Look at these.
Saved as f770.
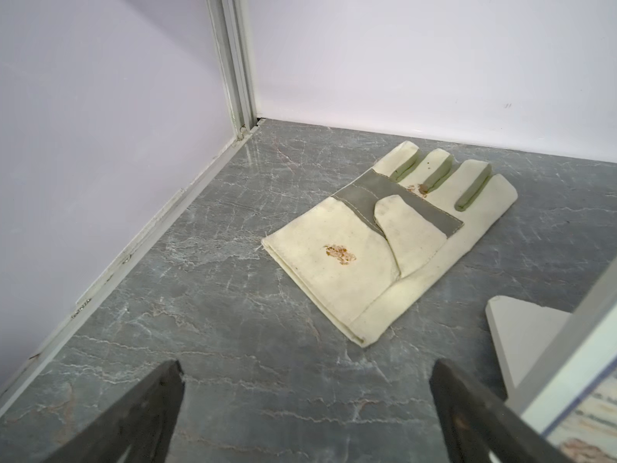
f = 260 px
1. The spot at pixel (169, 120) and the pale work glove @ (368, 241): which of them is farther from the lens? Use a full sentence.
Between the spot at pixel (169, 120) and the pale work glove @ (368, 241), the one lying at greater depth is the spot at pixel (169, 120).
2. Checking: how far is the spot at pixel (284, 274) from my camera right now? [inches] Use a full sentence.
The camera is separated from the spot at pixel (284, 274) by 9.3 inches.
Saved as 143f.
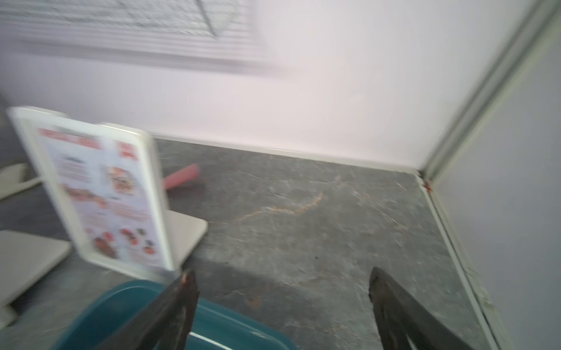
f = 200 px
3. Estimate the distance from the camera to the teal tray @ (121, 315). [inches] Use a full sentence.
In this image, the depth of the teal tray @ (121, 315) is roughly 8.8 inches.
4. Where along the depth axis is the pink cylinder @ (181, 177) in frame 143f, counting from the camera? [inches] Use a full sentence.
Seen from the camera, the pink cylinder @ (181, 177) in frame 143f lies at a depth of 15.7 inches.
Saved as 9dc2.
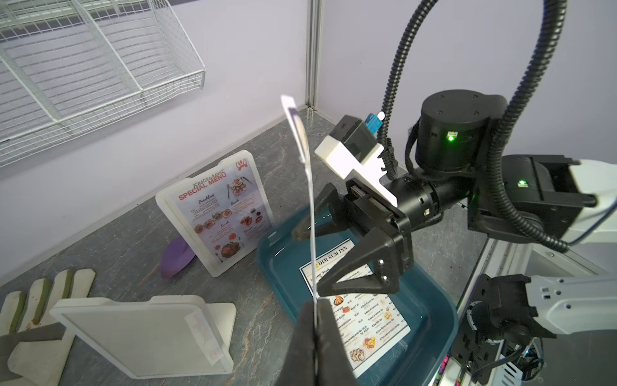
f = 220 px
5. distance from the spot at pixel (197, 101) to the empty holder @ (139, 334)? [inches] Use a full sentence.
The distance of the spot at pixel (197, 101) from the empty holder @ (139, 334) is about 19.8 inches.
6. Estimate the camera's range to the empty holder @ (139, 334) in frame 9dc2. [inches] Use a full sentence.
The z-distance from the camera to the empty holder @ (139, 334) in frame 9dc2 is 11.5 inches.
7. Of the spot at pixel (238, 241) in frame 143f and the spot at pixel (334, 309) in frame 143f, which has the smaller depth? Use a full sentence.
For the spot at pixel (238, 241) in frame 143f versus the spot at pixel (334, 309) in frame 143f, closer to the camera is the spot at pixel (334, 309) in frame 143f.
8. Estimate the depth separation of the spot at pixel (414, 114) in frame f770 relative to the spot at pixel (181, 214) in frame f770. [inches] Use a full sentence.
Depth-wise, the spot at pixel (414, 114) in frame f770 exceeds the spot at pixel (181, 214) in frame f770 by 4.4 inches.
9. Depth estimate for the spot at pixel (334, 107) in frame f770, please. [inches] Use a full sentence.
The z-distance from the camera to the spot at pixel (334, 107) in frame f770 is 16.9 inches.
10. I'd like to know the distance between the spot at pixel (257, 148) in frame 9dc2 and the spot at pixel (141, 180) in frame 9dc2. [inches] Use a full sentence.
The vector from the spot at pixel (257, 148) in frame 9dc2 to the spot at pixel (141, 180) in frame 9dc2 has a length of 12.8 inches.
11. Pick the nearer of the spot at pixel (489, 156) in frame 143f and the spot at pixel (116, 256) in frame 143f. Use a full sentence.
Between the spot at pixel (489, 156) in frame 143f and the spot at pixel (116, 256) in frame 143f, the lens is nearest to the spot at pixel (116, 256) in frame 143f.
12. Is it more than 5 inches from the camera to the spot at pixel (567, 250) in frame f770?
Yes.
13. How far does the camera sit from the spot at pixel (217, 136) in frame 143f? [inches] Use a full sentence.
The camera depth at the spot at pixel (217, 136) in frame 143f is 19.9 inches.
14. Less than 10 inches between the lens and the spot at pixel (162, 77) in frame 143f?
No.
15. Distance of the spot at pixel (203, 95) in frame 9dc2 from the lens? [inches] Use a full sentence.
The distance from the camera to the spot at pixel (203, 95) in frame 9dc2 is 22.9 inches.
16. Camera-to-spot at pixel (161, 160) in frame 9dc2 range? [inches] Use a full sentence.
The camera sees the spot at pixel (161, 160) in frame 9dc2 at a depth of 23.2 inches.
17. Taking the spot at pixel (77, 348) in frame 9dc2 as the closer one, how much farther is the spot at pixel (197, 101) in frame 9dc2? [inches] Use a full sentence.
The additional distance from the camera to the spot at pixel (197, 101) in frame 9dc2, beyond the spot at pixel (77, 348) in frame 9dc2, is 7.4 inches.
